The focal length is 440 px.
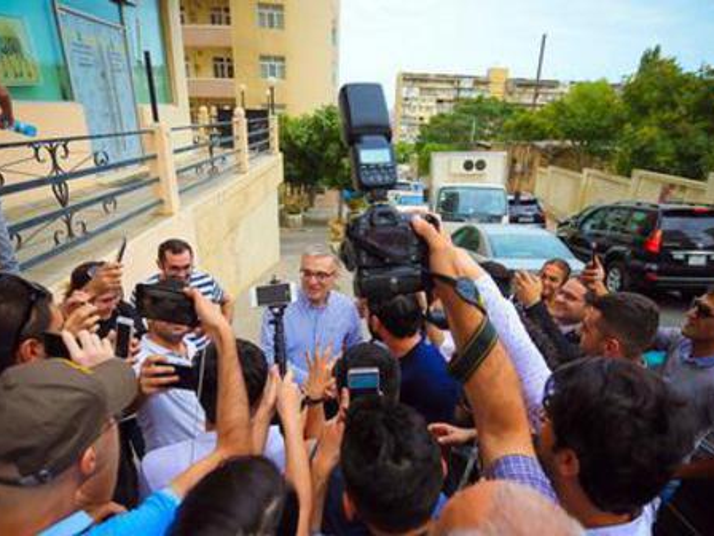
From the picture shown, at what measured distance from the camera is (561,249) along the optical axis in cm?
685

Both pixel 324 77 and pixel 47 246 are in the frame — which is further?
pixel 324 77

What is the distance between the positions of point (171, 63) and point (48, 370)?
1170 centimetres

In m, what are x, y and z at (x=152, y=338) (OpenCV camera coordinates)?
(-1.15, 0.40, 2.49)

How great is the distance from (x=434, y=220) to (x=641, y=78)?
2039 cm

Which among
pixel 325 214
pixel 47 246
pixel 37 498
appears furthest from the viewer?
pixel 325 214

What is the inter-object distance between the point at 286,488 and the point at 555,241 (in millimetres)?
6778

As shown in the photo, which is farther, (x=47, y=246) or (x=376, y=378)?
(x=47, y=246)

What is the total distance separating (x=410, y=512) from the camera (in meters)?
1.14

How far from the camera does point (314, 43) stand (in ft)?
89.4

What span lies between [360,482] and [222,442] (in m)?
0.50

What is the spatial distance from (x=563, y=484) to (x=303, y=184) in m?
22.1

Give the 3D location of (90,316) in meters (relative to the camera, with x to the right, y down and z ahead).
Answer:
(-1.12, 0.20, 1.87)

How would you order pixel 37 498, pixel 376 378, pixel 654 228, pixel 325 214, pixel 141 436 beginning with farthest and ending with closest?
pixel 325 214 → pixel 654 228 → pixel 141 436 → pixel 376 378 → pixel 37 498

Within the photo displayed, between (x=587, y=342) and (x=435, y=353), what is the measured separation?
0.86 metres

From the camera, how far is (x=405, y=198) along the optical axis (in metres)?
16.0

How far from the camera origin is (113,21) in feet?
27.9

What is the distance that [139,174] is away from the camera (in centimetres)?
806

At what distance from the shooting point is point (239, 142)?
9.45m

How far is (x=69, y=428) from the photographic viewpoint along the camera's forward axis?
3.35ft

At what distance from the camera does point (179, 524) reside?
1.01 meters

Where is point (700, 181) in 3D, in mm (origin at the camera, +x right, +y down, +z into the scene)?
(11197, -2832, 14140)

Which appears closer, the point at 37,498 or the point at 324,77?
the point at 37,498
